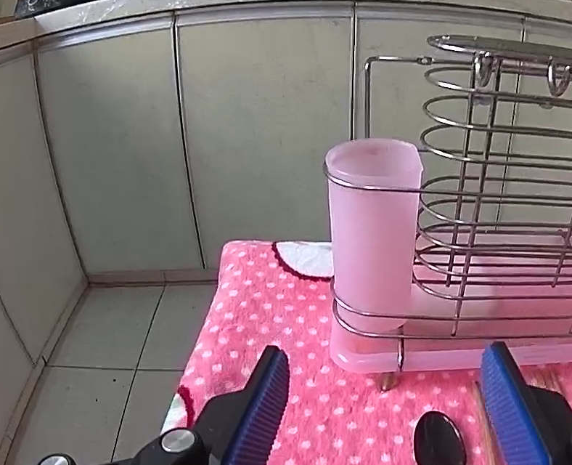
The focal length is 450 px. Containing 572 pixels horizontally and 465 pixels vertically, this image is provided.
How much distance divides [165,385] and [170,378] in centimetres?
2.3

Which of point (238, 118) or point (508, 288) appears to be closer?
point (508, 288)

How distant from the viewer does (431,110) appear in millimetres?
962

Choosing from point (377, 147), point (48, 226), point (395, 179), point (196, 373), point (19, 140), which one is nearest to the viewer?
point (395, 179)

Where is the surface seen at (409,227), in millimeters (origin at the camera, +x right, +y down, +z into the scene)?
(76, -3, 270)

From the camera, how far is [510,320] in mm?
286

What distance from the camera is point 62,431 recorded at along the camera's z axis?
0.822m

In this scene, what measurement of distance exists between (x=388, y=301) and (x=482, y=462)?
0.129m

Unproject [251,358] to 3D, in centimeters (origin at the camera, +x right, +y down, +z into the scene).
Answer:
(-3.0, 9.9, 34.6)

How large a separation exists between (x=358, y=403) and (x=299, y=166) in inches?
31.29

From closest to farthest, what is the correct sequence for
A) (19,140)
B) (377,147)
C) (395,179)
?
(395,179) < (377,147) < (19,140)

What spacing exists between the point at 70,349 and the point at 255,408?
1.132 m

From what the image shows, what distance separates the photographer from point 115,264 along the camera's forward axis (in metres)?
1.209

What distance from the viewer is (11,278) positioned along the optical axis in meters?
0.870

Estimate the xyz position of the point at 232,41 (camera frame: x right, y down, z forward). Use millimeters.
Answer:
(-130, -407, 904)

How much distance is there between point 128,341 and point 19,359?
296 mm

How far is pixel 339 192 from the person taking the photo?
26.7cm

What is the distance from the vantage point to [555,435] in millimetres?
67

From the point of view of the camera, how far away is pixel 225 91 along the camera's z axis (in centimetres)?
96.2

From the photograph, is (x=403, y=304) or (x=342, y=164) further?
(x=403, y=304)

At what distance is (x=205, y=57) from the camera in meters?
0.923

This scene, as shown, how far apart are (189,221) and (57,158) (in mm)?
397

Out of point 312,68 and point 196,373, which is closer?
point 196,373
